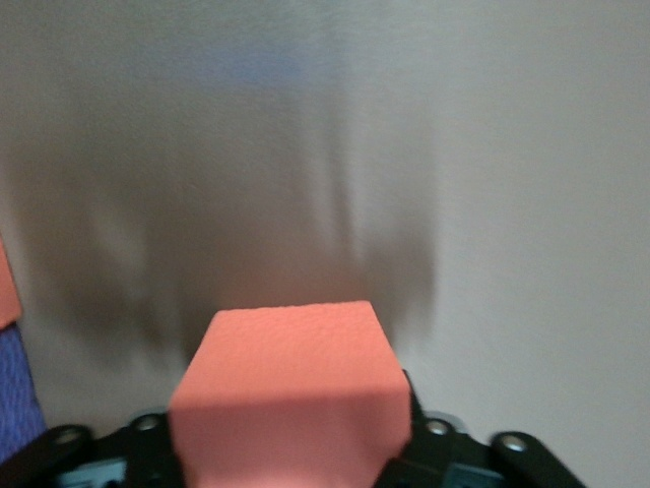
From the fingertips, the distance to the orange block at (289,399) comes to 73 millimetres.
